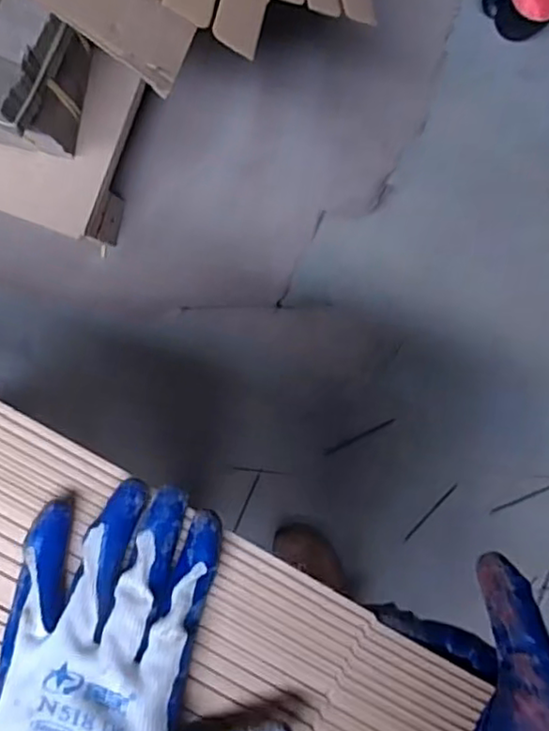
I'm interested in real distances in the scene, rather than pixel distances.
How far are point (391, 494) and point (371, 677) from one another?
80.9 centimetres

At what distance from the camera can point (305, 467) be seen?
1.10m

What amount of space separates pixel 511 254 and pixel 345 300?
307 mm

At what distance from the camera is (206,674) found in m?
0.32

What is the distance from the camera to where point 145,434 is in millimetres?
1053

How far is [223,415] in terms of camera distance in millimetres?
1084

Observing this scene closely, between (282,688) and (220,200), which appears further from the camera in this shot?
(220,200)

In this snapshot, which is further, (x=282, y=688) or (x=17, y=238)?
(x=17, y=238)

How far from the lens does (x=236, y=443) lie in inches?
42.89

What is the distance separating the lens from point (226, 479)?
1088mm

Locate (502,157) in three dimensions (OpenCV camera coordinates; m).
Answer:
(0.393, -0.360, 1.108)

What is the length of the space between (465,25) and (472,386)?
2.002ft

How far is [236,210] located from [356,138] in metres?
0.23

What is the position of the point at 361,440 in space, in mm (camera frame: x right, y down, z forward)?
(153, 132, 1112)

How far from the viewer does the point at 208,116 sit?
1.07 m

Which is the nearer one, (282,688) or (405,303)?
(282,688)

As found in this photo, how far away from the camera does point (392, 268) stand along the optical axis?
1088 millimetres

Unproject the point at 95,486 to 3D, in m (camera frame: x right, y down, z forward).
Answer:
(-0.096, 0.065, 0.334)

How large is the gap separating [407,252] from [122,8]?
67.7 cm

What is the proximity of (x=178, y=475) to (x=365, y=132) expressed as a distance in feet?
2.15

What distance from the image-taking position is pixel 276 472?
110.3 centimetres
